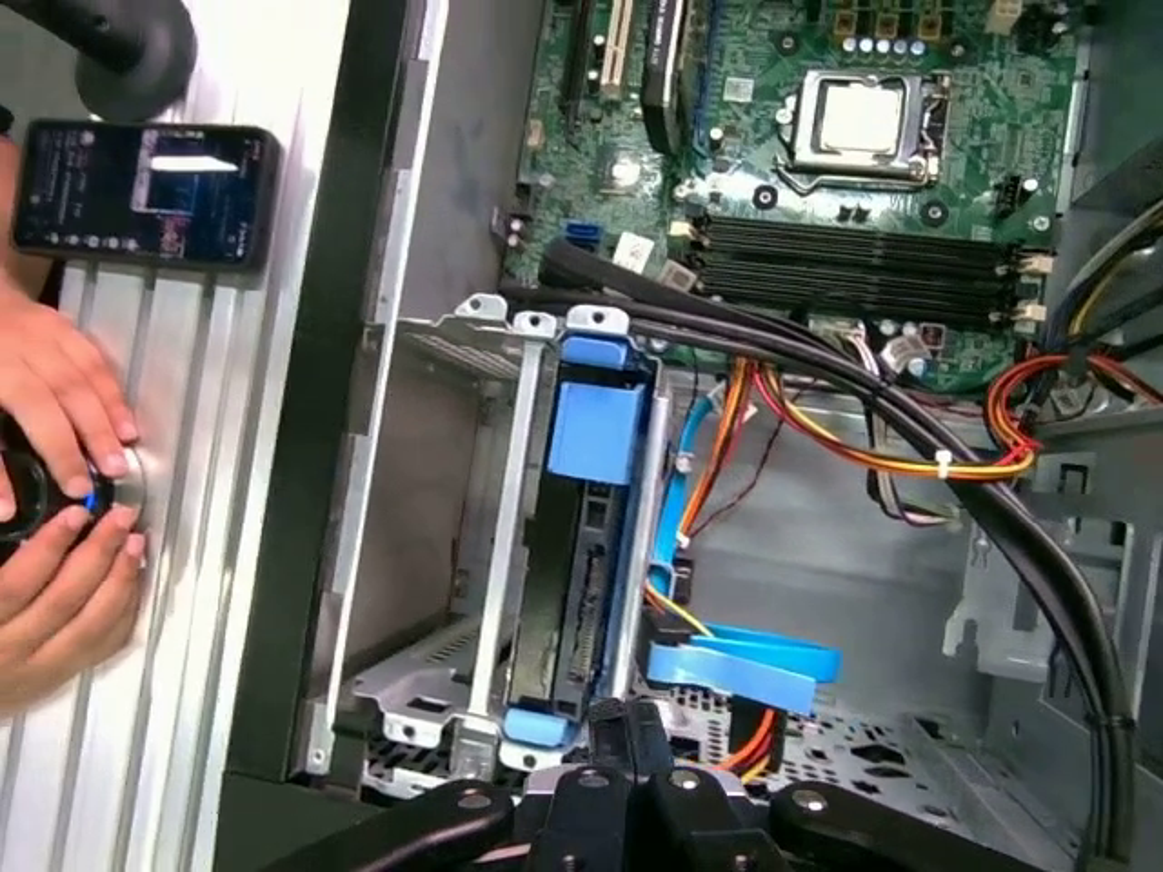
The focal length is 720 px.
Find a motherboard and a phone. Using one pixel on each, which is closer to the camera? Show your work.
Motherboard: at (833, 162), depth ≈ 32.6 cm
Phone: at (164, 195), depth ≈ 39.7 cm
Comparison: 32.6 < 39.7
Closer: motherboard
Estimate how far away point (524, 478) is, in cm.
20.8
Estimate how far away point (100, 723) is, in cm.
39.7
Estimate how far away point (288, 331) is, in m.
0.396
